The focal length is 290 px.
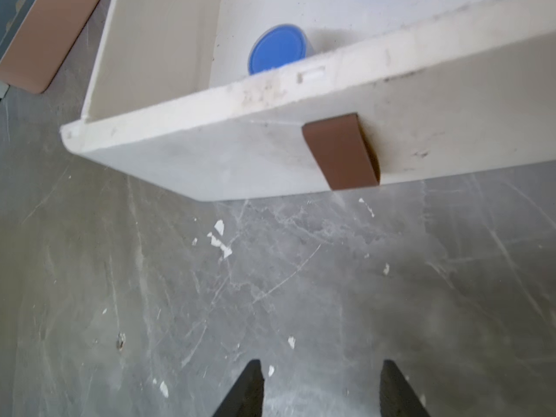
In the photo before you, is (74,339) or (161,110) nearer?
(161,110)

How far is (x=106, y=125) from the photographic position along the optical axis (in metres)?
0.132

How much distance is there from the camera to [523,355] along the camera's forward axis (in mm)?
102

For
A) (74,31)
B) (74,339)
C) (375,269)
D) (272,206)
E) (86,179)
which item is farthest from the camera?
(74,31)

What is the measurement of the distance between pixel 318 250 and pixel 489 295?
0.079 m

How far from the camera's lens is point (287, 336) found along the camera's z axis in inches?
5.87

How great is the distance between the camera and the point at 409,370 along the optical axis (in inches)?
4.69

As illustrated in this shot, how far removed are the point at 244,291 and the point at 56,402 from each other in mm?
157

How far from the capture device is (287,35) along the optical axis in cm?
14.2

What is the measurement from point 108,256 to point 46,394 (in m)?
0.095

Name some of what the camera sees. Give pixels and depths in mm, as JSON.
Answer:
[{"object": "bench", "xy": [340, 290], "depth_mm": 142}, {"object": "brown handle", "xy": [340, 152], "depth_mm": 100}]

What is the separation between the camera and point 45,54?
0.354 meters

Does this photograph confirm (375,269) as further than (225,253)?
No

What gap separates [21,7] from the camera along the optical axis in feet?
1.178

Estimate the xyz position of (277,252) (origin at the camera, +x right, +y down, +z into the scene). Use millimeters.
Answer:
(1, 23, 164)

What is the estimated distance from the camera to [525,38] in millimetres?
58

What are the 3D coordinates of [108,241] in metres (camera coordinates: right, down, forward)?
(-0.123, 0.023, 0.234)

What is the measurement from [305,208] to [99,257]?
6.54 inches
